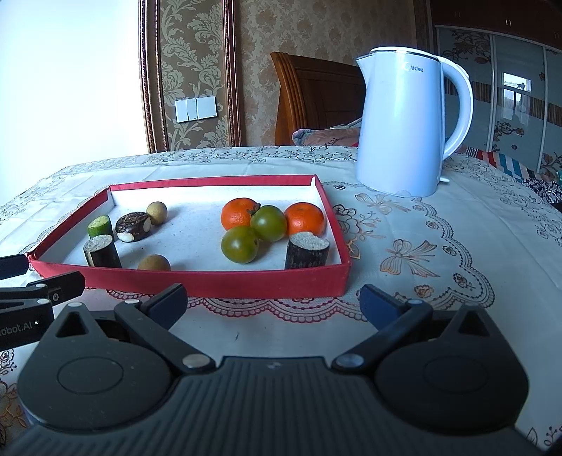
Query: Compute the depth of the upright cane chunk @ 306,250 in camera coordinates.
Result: It's roughly 198 mm from the lens.
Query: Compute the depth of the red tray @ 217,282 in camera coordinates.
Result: It's roughly 185 mm from the lens.
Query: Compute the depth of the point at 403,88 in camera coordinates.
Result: It's roughly 309 mm from the lens.
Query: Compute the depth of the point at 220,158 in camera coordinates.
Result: It's roughly 559 mm from the lens.
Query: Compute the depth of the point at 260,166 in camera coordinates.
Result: It's roughly 493 mm from the lens.
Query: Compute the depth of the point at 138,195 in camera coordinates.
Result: It's roughly 349 mm from the lens.
